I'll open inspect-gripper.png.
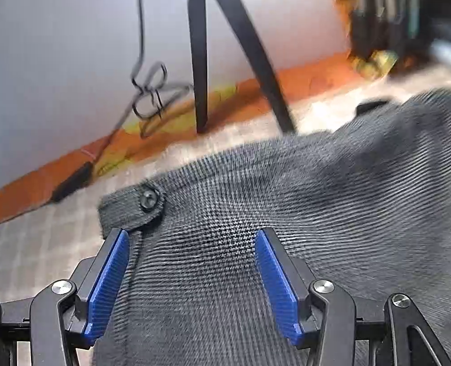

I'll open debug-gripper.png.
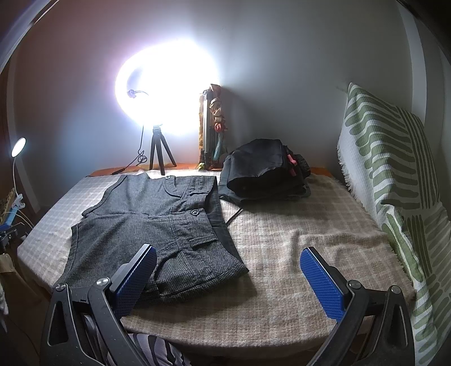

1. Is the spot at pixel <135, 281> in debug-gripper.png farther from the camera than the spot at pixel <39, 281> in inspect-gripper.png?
No.
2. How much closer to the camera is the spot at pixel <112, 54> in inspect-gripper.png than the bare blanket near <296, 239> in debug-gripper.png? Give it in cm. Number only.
13.0
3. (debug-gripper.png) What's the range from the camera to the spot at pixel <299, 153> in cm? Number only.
67.8
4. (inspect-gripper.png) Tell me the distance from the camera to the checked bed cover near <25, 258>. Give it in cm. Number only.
26.0
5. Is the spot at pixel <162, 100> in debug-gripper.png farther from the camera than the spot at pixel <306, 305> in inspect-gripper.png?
Yes.
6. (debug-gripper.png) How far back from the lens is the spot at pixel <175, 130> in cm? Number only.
64.9
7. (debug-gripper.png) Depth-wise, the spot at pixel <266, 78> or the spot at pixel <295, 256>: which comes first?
spot at pixel <295, 256>
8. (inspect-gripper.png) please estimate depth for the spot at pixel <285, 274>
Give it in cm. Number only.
8.6
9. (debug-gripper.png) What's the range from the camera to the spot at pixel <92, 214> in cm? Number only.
40.1
